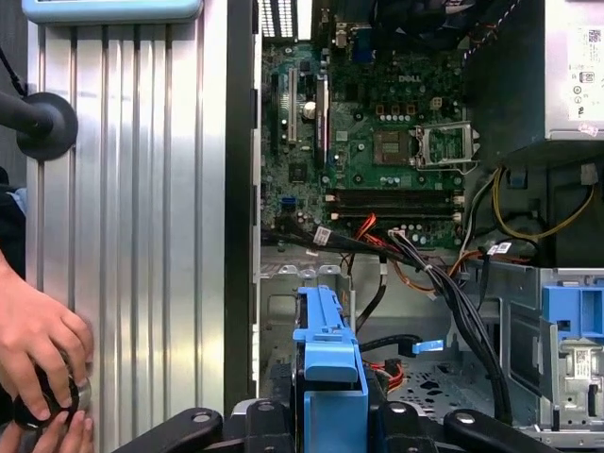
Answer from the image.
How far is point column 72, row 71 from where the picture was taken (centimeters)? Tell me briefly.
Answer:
It's roughly 46.6 centimeters from the lens.
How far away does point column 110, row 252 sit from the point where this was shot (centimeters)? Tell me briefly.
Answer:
Close to 46.0 centimeters.
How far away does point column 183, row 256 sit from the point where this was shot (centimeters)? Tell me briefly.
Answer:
Roughly 46.0 centimeters from the viewpoint.
